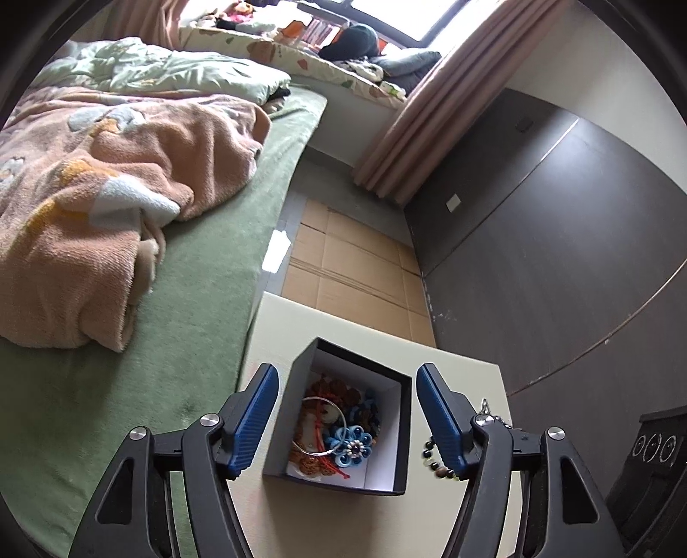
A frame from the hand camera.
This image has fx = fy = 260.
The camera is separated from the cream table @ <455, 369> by thirty-seven centimetres.
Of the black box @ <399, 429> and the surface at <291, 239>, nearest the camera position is the black box @ <399, 429>.
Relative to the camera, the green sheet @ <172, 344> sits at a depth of twenty centimetres.
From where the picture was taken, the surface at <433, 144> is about one hundred thirty-one centimetres away.
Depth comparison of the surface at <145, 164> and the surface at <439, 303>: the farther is the surface at <439, 303>.
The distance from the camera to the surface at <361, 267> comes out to one hundred fifteen centimetres.
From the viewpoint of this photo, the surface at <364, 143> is one hundred forty-three centimetres away.
